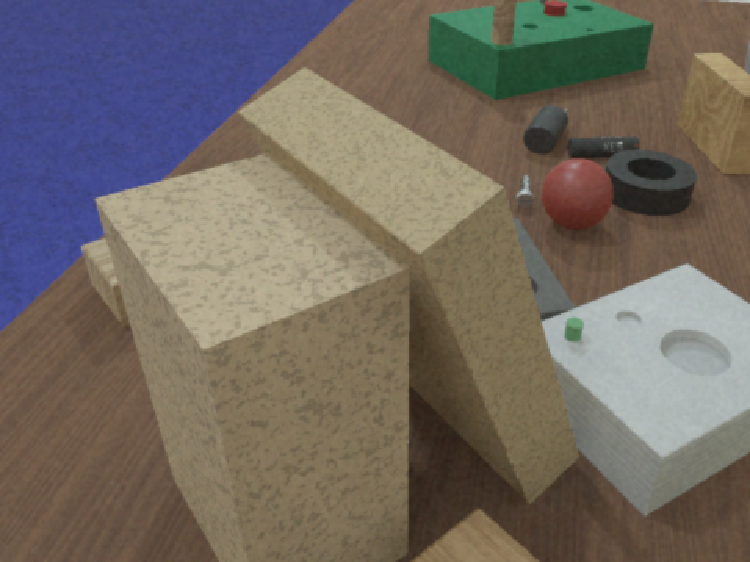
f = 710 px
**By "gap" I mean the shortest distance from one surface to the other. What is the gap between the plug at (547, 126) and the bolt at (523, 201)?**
51 millimeters

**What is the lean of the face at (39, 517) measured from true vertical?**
90 degrees

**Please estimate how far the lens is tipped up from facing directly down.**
54 degrees

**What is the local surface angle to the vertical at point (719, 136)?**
0 degrees

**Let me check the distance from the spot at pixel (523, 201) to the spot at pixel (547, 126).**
85 millimeters

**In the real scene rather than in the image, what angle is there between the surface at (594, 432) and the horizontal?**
90 degrees

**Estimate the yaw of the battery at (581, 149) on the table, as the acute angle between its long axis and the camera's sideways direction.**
2 degrees

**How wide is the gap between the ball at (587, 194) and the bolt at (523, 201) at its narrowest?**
11 millimeters

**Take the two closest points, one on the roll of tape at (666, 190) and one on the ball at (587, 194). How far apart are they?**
20 millimeters

